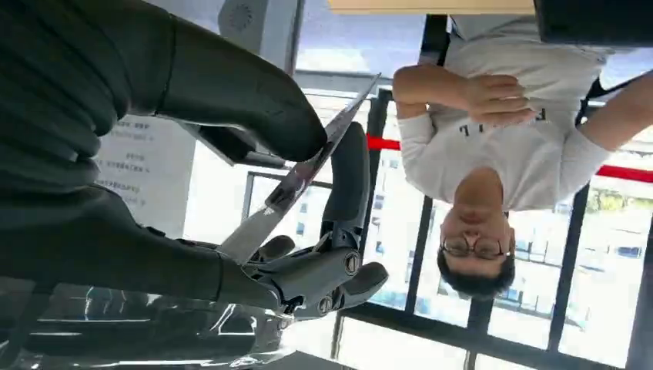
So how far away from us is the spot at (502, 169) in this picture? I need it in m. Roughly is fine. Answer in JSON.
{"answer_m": 0.77}

